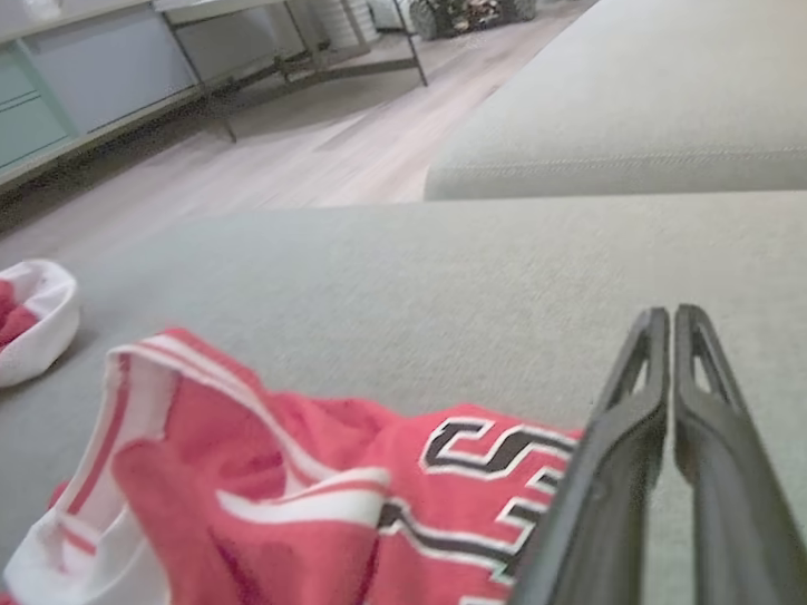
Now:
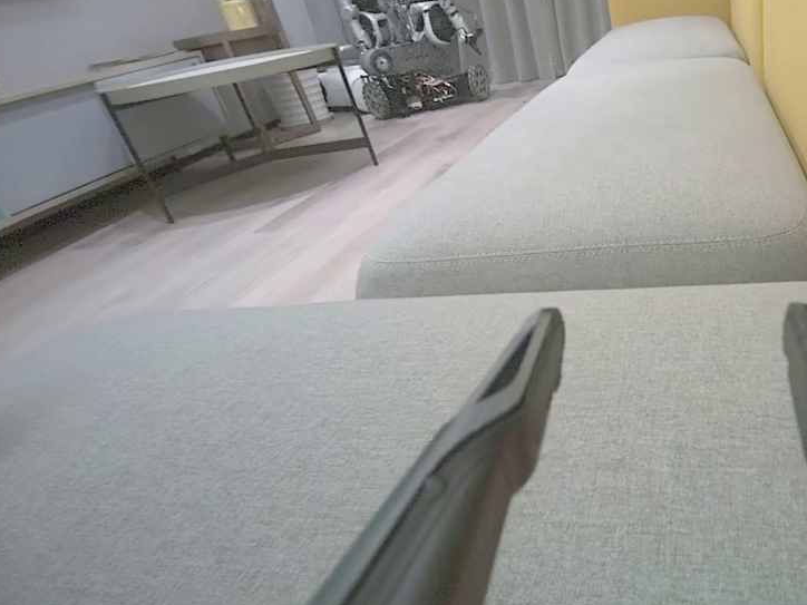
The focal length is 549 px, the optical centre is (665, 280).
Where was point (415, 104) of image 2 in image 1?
[461, 24]
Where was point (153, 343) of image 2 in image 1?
[245, 236]
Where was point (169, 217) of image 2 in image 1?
[233, 137]
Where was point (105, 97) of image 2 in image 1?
[165, 16]
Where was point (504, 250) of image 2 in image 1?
[568, 157]
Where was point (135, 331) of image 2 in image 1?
[226, 226]
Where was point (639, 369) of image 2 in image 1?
[718, 260]
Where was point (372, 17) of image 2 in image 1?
out of view
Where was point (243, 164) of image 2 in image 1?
[298, 85]
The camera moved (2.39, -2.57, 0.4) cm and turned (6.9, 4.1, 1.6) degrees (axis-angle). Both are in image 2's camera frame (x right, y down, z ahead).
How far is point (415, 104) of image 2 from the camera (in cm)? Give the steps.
In image 1: (461, 24)
Lens distortion: small
Without the rotation = (461, 24) rotated by (-6.9, -4.1, -1.6) degrees = (420, 101)
Shift in x = 420 - 415 = 5 px, too small to triangulate
Depth ~ 311.5 cm
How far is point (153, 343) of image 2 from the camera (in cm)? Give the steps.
In image 1: (245, 236)
Lens distortion: too large to triangulate
Depth ~ 43.9 cm
